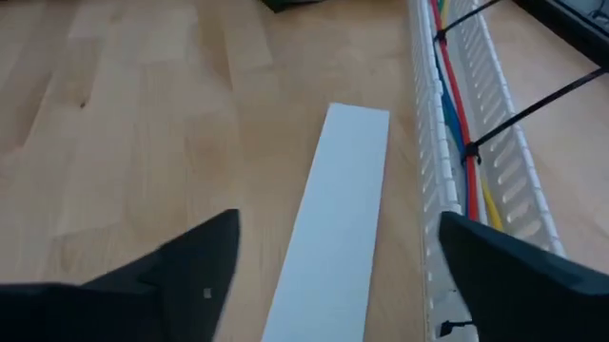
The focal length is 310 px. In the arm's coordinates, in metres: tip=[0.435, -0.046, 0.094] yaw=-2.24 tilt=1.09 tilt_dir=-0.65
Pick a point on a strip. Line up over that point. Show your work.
Strip: pixel (320, 300)
Spot straight below the gripper: (331, 307)
Gap right in the picture ~ -0.007 m
Gap up in the picture ~ 0.004 m
Picture right, in the arm's axes = (cos(yaw), sin(yaw)) = (cos(-2.24), sin(-2.24)) = (-0.620, -0.784)
Picture up, in the arm's axes = (-sin(yaw), cos(yaw)) = (0.784, -0.620)
Move = gap right * picture right + gap up * picture up = -0.007 * (-0.620, -0.784) + 0.004 * (0.784, -0.620) = (0.007, 0.003) m
Goal = tip + move = (0.435, -0.046) + (0.007, 0.003) = (0.442, -0.043) m
Length of the move = sqrt(0.007**2 + 0.003**2) = 0.008 m
Already lined up (within 0.02 m)? 0.008 < 0.02, so yes
